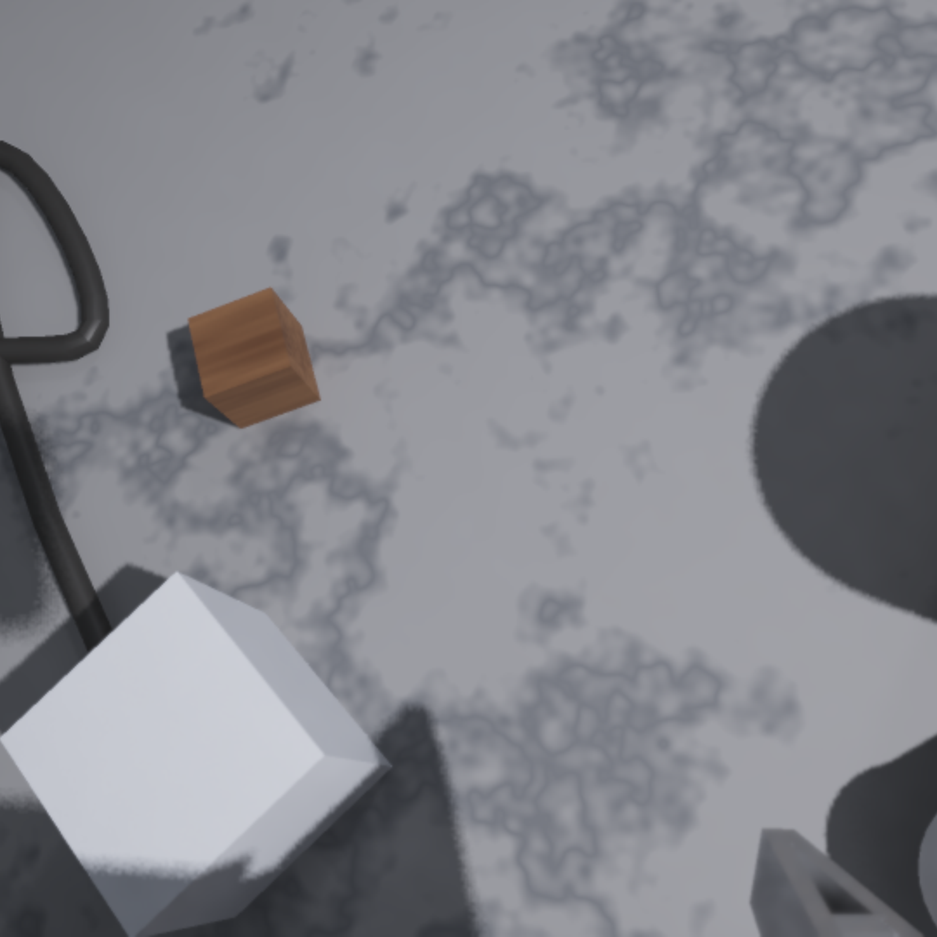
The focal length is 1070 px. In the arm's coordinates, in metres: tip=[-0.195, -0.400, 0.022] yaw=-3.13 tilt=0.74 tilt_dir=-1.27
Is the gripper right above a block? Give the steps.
Block: pixel (191, 759)
Spot straight below the gripper: (475, 844)
Error right in the picture ~ -0.040 m
Error up in the picture ~ 0.014 m
Picture right, in the arm's axes = (cos(yaw), sin(yaw)) = (cos(-3.13), sin(-3.13)) = (-1.000, -0.012)
Picture up, in the arm's axes = (-sin(yaw), cos(yaw)) = (0.012, -1.000)
Move = error right * picture right + error up * picture up = -0.040 * (-1.000, -0.012) + 0.014 * (0.012, -1.000) = (0.040, -0.014) m
Goal = tip + move = (-0.195, -0.400) + (0.040, -0.014) = (-0.155, -0.414) m
Length of the move = sqrt(0.040**2 + (-0.014)**2) = 0.042 m
Lined up (within 0.02 m)? 0.042 >= 0.02, so no
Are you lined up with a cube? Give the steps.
Cube: pixel (254, 358)
Spot straight below the gripper: (475, 844)
Error right in the picture ~ -0.043 m
Error up in the picture ~ 0.099 m
Picture right, in the arm's axes = (cos(yaw), sin(yaw)) = (cos(-3.13), sin(-3.13)) = (-1.000, -0.012)
Picture up, in the arm's axes = (-sin(yaw), cos(yaw)) = (0.012, -1.000)
Move = error right * picture right + error up * picture up = -0.043 * (-1.000, -0.012) + 0.099 * (0.012, -1.000) = (0.044, -0.098) m
Goal = tip + move = (-0.195, -0.400) + (0.044, -0.098) = (-0.151, -0.498) m
Length of the move = sqrt(0.044**2 + (-0.098)**2) = 0.107 m
Lined up (within 0.02 m)? 0.107 >= 0.02, so no
